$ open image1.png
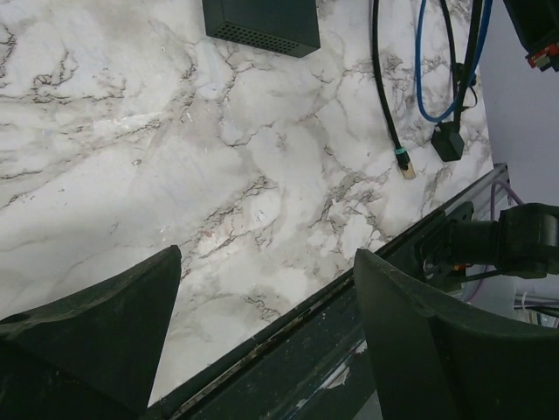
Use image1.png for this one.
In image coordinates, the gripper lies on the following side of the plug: left.
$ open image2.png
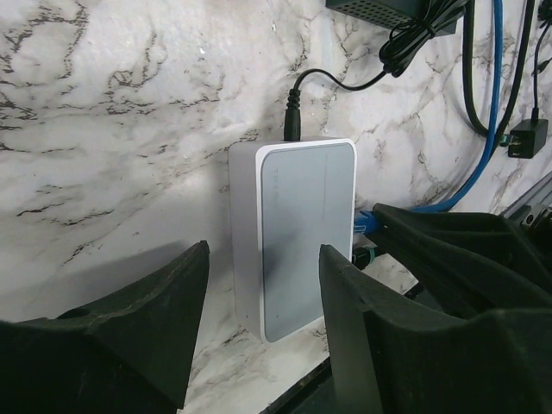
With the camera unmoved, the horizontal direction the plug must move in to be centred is left.
